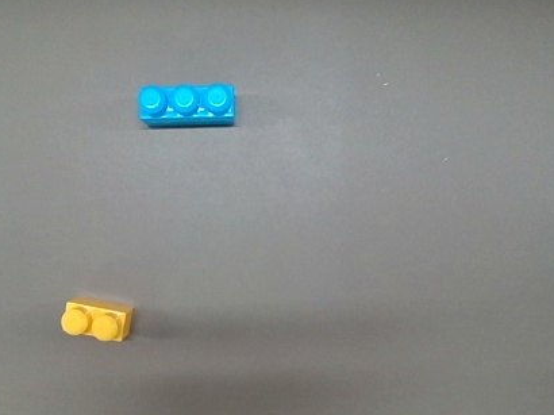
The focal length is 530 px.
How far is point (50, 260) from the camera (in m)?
0.569
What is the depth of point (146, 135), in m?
0.556
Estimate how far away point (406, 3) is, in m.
0.541
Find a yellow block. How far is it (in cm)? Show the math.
Location: (106, 321)
Edges: (63, 314), (130, 325)
Size in the image = sqrt((130 - 63)^2 + (325 - 314)^2) = 68 px
Physical size ≈ 6.8 cm
Distance = focal length * physical size / size in the image = 530 * 6.8 / 68 = 53.0 cm
